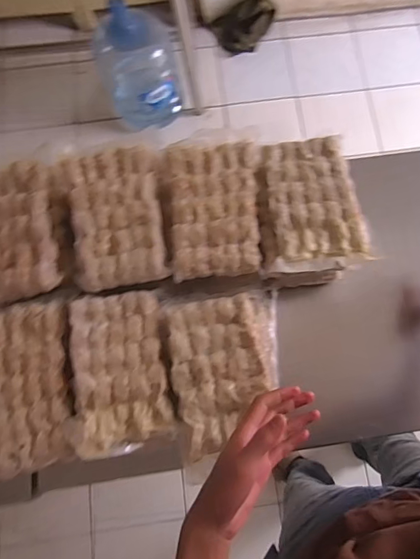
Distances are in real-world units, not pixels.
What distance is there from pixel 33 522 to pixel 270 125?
164.2 cm

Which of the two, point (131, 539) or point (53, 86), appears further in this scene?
point (53, 86)

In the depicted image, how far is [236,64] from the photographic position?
1.821 metres

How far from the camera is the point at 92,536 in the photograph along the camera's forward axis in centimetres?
140.6

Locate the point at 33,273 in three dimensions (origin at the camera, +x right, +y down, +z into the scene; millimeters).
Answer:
(-232, -8, 618)

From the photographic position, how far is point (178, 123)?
173.3 cm

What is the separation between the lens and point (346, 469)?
1.391 meters

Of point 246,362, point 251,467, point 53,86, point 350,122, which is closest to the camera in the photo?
point 251,467

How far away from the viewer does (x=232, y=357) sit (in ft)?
1.887

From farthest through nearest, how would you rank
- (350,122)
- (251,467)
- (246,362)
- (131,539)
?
(350,122), (131,539), (246,362), (251,467)

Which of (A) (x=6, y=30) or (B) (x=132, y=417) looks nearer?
(B) (x=132, y=417)

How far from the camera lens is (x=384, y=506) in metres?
0.491

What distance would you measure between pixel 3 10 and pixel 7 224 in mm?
1746

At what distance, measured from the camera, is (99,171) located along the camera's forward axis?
0.668 meters

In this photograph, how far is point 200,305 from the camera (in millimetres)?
603

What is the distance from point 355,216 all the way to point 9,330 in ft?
1.671

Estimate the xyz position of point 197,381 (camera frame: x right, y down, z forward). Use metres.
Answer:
(-0.011, 0.135, 0.574)

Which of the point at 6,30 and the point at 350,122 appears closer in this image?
the point at 350,122

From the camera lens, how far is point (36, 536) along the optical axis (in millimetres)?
1449

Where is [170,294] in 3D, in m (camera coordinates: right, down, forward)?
(-0.053, 0.023, 0.656)

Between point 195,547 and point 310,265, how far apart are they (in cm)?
36.6

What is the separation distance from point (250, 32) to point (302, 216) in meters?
1.528

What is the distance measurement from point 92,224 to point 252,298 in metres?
0.252
